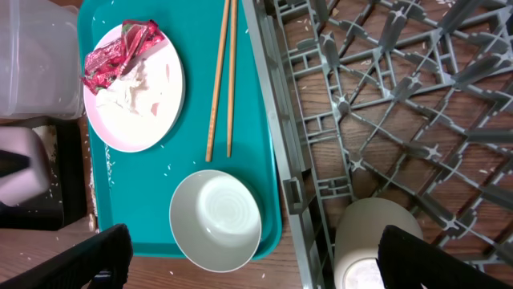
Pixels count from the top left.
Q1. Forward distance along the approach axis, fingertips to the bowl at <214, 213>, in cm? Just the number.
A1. 20.3

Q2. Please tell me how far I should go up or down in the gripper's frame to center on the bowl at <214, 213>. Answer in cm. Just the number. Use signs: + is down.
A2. 15.7

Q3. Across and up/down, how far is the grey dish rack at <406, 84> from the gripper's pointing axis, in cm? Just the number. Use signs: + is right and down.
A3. 11.7, -3.0

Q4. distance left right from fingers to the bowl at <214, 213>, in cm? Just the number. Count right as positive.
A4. -5.4

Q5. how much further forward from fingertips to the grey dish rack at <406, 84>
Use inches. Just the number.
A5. 5.1

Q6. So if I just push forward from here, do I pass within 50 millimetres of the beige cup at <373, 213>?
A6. nope

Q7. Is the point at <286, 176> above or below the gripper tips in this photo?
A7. above

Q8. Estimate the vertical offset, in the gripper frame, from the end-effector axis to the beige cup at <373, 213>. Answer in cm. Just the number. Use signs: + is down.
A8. 7.0

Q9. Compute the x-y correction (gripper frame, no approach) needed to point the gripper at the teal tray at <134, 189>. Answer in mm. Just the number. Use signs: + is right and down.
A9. -187, 159

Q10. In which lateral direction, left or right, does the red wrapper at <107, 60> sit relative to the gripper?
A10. left

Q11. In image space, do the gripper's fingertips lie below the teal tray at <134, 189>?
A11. yep

